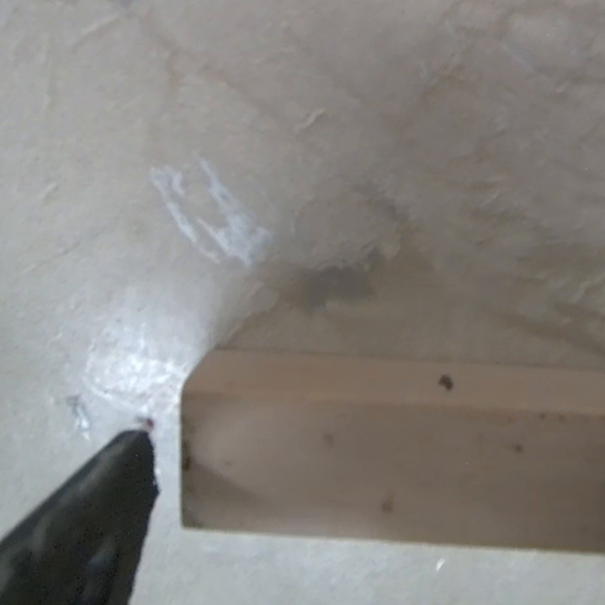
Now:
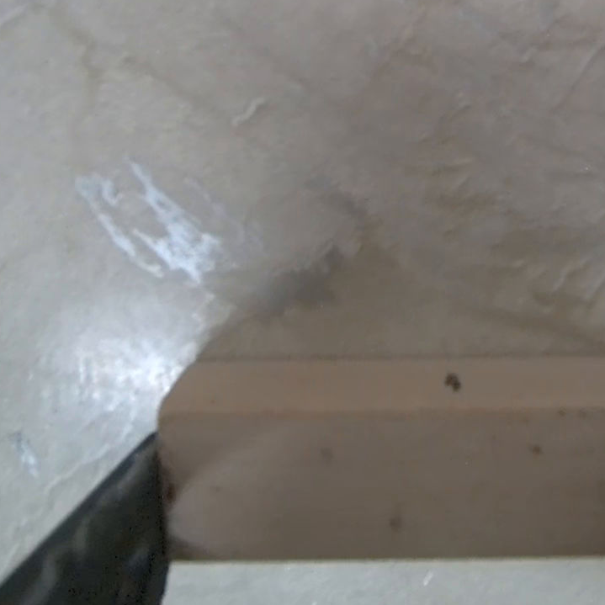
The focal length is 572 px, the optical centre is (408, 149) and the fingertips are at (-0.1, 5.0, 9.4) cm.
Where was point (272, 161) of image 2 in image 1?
[325, 166]
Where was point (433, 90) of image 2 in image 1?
[475, 113]
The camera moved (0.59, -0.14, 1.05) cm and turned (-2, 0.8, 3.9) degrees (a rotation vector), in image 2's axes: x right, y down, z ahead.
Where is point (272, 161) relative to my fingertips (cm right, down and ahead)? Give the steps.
Same point in image 1: (325, 166)
Lens distortion: small
Without the rotation = (325, 166) rotated by (2, -0.8, -3.9) degrees = (318, 152)
Shift in x = 318 − 272 = 46 px
Pixels from centre = 318 − 408 = -90 px
Depth = (focal length × move right − pixels from centre × move ahead) / shift = (572 × 0.59 − (-90) × 1.05) / 46 = (337.48 − (-94.5)) / 46 = 431.98 / 46 = 9.4 cm
Right of the camera = (x − centre x) × depth / focal length = (272 − 408) × 9.4 / 572 = -2.2 cm
Down from the camera = (y − centre y) × depth / focal length = (161 − 149) × 9.4 / 572 = 0.2 cm
From the fingertips = (right, down, depth) − fingertips = (-2.2, 0.2, 9.4) − (-0.1, 5.0, 9.4) = (-2.1, -4.8, 0.0) cm
Between the fingers? no
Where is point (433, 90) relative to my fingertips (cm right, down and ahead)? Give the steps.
Same point in image 1: (475, 113)
Lens distortion: small
Without the rotation = (475, 113) rotated by (2, -0.8, -3.9) degrees = (464, 89)
Shift in x = 464 − 433 = 31 px
Pixels from centre = 464 − 408 = 56 px
Depth = (focal length × move right − pixels from centre × move ahead) / shift = (572 × 0.59 − 56 × 1.05) / 31 = (337.48 − 58.8) / 31 = 278.68 / 31 = 9.0 cm
Right of the camera = (x − centre x) × depth / focal length = (433 − 408) × 9.0 / 572 = 0.4 cm
Down from the camera = (y − centre y) × depth / focal length = (90 − 149) × 9.0 / 572 = -0.9 cm
From the fingertips = (right, down, depth) − fingertips = (0.4, -0.9, 9.0) − (-0.1, 5.0, 9.4) = (0.5, -5.9, -0.4) cm
Between the fingers? no
